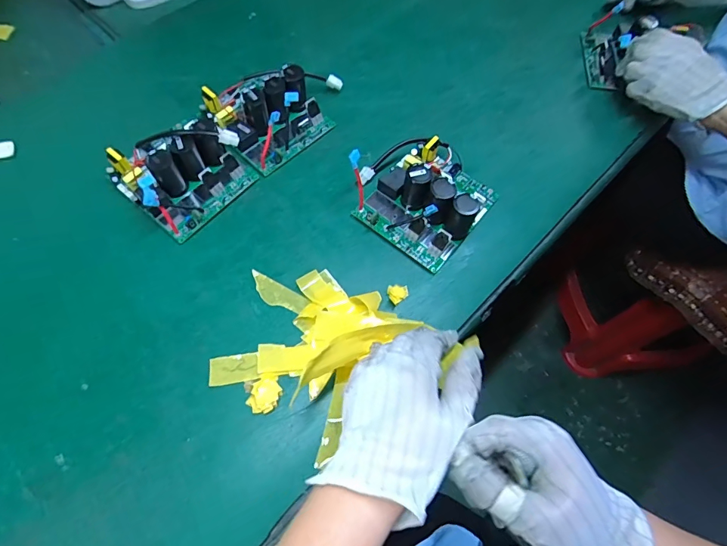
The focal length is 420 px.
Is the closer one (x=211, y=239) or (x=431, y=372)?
(x=431, y=372)

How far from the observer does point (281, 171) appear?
0.52 meters

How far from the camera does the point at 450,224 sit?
47.1cm

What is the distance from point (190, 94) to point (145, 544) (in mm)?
520

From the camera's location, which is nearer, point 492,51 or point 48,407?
point 48,407

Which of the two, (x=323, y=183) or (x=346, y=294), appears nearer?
(x=346, y=294)

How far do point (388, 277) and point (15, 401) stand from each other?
386mm

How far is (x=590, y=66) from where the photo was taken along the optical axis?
62.1 centimetres

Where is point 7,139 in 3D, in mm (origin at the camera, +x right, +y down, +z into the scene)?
(-446, -167, 529)

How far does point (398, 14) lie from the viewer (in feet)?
2.24

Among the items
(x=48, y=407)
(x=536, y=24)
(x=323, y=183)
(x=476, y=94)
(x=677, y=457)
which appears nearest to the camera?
(x=48, y=407)

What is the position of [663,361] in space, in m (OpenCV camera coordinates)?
(0.751, 0.222, 1.056)

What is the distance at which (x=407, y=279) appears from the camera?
0.47m

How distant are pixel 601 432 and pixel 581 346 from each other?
0.754 feet

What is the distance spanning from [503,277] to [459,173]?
5.65 inches

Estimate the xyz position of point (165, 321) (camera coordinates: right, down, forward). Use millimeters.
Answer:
(-205, 50, 439)

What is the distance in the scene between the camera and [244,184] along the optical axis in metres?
0.51

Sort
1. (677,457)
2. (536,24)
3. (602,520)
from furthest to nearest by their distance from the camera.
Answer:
1. (677,457)
2. (536,24)
3. (602,520)

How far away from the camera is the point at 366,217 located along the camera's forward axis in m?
0.48

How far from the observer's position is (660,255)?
0.81 metres

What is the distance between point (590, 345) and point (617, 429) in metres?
0.24

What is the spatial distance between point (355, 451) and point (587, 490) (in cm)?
13.8

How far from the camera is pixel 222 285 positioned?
0.46 meters
